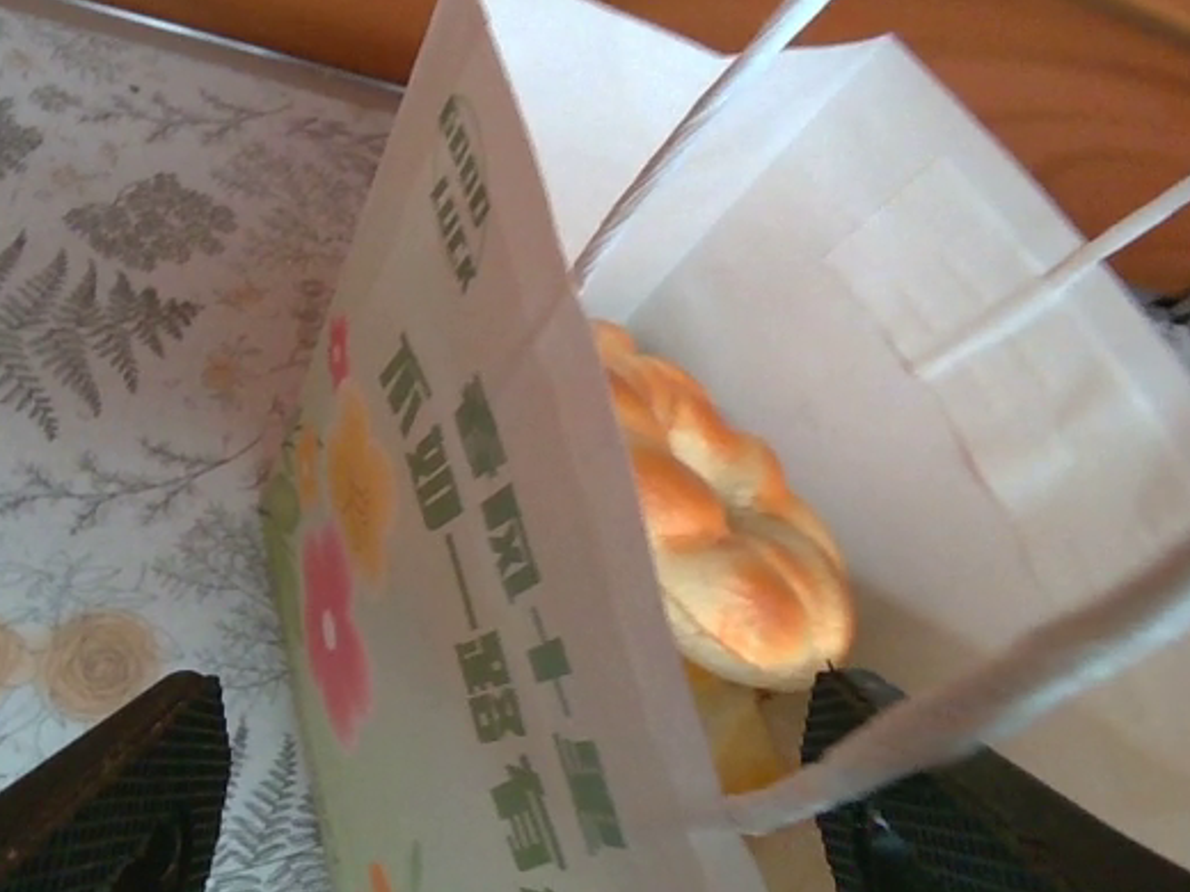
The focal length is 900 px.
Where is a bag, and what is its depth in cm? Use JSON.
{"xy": [518, 790], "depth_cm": 16.3}
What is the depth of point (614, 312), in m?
0.292
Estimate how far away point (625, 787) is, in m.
0.127
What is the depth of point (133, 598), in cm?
33.7
